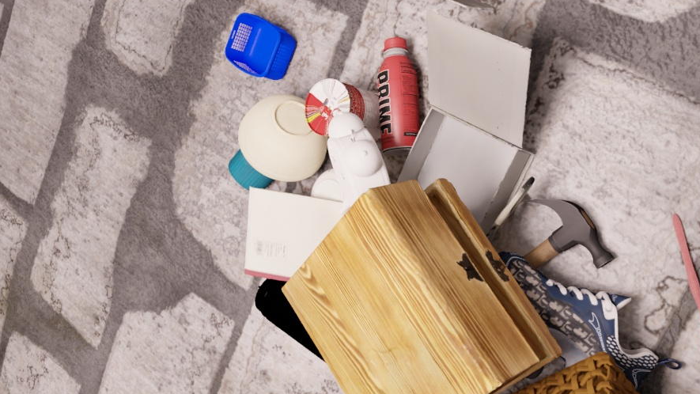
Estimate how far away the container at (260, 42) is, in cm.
128.0
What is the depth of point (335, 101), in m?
1.103
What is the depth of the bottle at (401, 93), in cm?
112.8
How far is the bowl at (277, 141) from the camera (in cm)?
118.2
